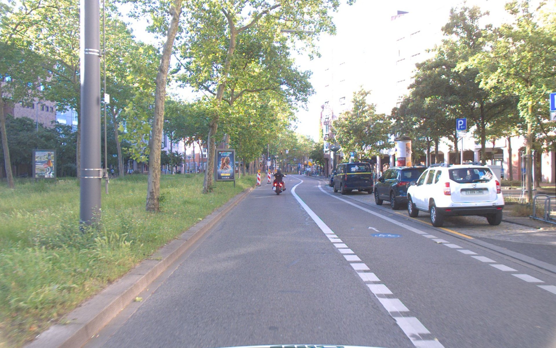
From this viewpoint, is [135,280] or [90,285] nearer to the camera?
[90,285]

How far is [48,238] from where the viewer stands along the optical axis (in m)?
7.47

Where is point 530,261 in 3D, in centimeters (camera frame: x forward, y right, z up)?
(795, 422, -146)

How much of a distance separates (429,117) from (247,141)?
21.5 m

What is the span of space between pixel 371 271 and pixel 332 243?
252 centimetres

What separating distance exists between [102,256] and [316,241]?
15.3 ft

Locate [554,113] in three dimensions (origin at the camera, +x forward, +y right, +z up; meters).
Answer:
(11.41, 6.64, 1.34)

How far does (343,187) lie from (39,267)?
25.5 meters

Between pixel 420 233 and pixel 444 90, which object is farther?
pixel 444 90

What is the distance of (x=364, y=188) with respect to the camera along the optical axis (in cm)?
3036

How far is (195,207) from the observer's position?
1443cm

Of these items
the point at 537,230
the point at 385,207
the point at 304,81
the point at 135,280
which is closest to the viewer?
the point at 135,280

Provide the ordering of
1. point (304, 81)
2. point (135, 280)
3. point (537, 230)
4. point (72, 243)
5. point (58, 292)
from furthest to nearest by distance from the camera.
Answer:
1. point (304, 81)
2. point (537, 230)
3. point (72, 243)
4. point (135, 280)
5. point (58, 292)

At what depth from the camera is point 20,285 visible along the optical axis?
484cm

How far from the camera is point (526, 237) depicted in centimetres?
1016

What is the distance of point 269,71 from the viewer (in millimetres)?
32369

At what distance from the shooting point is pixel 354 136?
46.4 metres

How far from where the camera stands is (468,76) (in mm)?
18416

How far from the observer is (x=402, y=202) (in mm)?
18233

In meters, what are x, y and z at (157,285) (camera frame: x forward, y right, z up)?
(6.13, -1.64, -1.43)

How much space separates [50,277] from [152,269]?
155 cm

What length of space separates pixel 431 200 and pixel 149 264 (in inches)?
354

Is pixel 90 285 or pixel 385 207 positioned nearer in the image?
pixel 90 285
